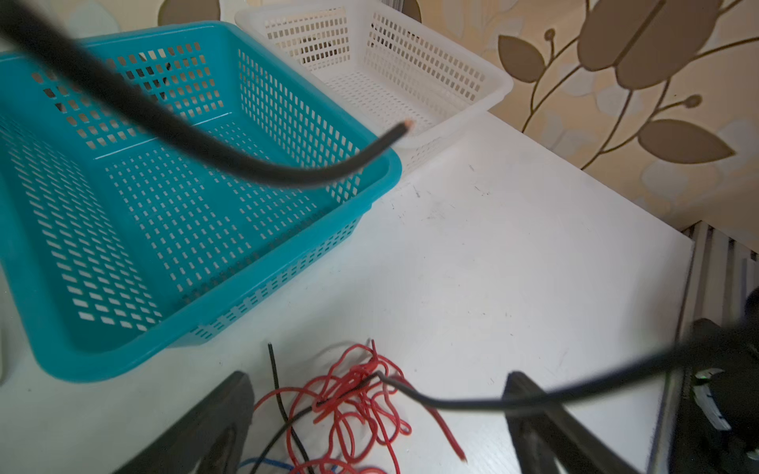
What's the along-axis gap between the gripper tips and the teal basket located at (x=146, y=245)? (Unit: cm) Number only.

18.2

hmm, the teal basket located at (x=146, y=245)... left of my hand or right?

left

